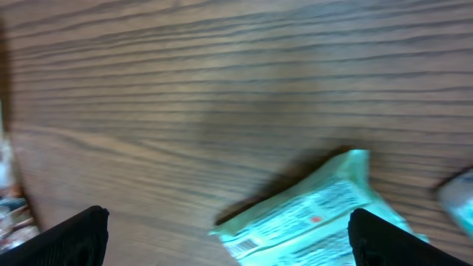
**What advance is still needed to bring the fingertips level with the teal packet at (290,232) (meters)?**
0.042 m

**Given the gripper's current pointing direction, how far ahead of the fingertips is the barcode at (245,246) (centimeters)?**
4.8 cm

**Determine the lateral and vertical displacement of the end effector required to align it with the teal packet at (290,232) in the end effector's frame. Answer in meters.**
0.036 m to the right and 0.052 m down

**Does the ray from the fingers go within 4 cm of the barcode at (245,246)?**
no

